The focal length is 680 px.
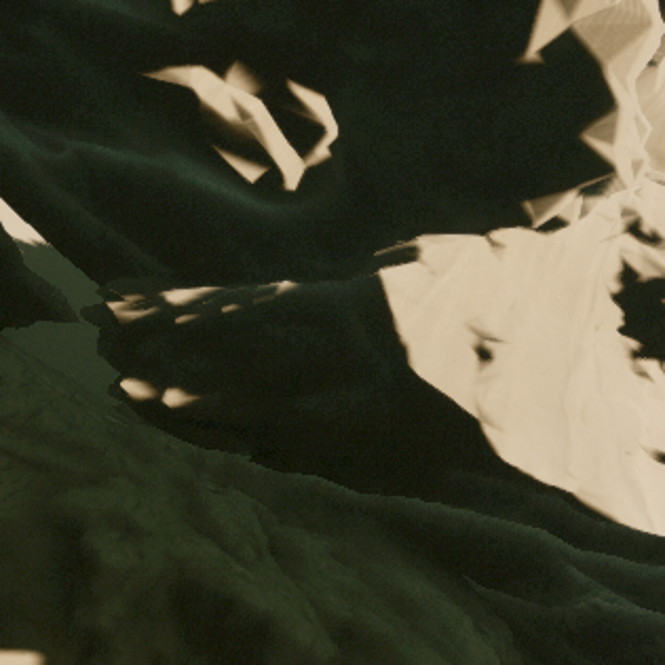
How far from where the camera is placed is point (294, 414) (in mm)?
10809

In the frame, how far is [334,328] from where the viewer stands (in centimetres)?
1251

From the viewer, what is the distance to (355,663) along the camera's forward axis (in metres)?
13.8

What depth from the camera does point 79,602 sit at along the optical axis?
11670 mm

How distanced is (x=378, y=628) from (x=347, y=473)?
17.0ft

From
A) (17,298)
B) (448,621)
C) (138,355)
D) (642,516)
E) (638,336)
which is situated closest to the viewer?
(642,516)

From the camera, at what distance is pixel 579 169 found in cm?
1317

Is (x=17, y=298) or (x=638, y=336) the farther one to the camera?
(x=17, y=298)

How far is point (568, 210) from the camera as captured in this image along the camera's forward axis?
14.1m

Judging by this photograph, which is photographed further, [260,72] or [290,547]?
[290,547]

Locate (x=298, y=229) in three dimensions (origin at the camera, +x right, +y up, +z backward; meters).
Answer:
(-0.71, 2.46, -15.95)

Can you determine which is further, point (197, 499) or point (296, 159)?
point (197, 499)

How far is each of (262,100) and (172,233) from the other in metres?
4.56

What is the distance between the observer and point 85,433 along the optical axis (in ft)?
52.7

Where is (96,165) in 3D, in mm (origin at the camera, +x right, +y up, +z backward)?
(-4997, 3721, -15439)

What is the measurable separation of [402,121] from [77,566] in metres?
9.61

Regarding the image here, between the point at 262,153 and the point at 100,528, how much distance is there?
6938 millimetres

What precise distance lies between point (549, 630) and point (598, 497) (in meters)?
17.3

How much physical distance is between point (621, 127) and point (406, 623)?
1126 cm

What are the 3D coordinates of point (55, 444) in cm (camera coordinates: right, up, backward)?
(-526, -202, -1525)

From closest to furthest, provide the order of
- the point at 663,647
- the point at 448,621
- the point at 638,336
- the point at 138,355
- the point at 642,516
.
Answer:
the point at 642,516, the point at 138,355, the point at 638,336, the point at 448,621, the point at 663,647

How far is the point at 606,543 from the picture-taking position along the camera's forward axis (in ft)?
38.3

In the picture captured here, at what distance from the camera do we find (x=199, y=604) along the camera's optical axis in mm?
13156
